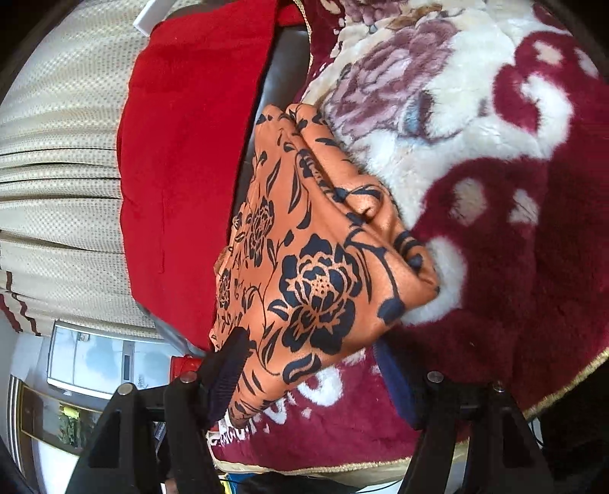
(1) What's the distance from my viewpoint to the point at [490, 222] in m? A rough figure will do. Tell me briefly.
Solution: Depth: 0.07 m.
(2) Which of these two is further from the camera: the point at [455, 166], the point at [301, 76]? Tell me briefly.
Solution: Looks like the point at [301, 76].
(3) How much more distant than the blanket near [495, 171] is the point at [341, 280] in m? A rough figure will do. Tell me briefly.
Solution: 0.04 m more distance.
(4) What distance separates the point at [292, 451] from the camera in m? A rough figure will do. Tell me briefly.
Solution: 0.19 m.
